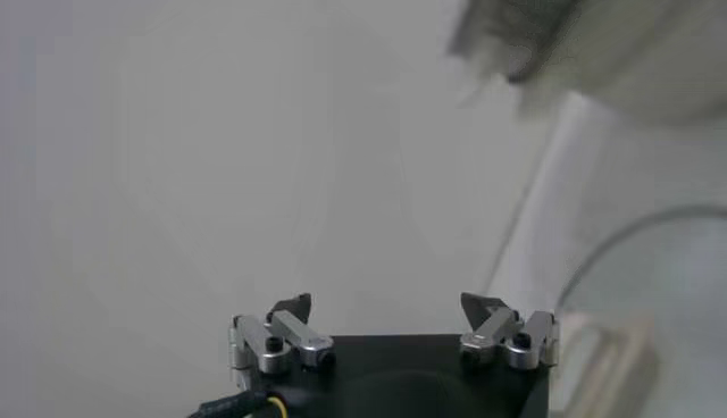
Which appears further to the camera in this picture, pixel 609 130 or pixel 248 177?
pixel 248 177

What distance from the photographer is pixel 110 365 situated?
74.5 centimetres

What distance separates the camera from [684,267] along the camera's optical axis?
0.892ft

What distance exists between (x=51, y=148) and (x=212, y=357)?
0.509 meters

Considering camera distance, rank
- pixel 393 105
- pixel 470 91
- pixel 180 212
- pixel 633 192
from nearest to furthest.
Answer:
pixel 470 91
pixel 633 192
pixel 393 105
pixel 180 212

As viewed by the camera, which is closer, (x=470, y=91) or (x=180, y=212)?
(x=470, y=91)

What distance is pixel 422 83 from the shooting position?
63.8 cm

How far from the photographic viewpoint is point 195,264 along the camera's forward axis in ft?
2.319

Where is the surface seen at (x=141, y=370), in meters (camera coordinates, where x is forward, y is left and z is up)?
(0.740, 0.452, -0.317)

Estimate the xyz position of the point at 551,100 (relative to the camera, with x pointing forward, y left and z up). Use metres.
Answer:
(0.304, -0.151, 0.092)

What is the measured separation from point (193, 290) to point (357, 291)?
31.6cm

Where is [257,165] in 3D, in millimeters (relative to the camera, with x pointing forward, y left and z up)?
(677, 199, 86)

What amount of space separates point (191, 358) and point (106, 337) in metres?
0.181

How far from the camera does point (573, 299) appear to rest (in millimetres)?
383

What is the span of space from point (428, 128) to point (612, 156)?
0.294 m

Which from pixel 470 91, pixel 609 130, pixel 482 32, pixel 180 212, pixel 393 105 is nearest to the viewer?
pixel 482 32

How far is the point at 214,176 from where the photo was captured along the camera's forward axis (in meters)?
0.686

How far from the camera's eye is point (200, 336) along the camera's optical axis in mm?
721

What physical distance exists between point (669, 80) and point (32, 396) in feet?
3.749

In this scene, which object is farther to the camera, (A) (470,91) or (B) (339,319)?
(B) (339,319)

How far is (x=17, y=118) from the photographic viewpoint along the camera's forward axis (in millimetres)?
708

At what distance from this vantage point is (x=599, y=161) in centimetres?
44.3

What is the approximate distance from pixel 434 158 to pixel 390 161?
77mm
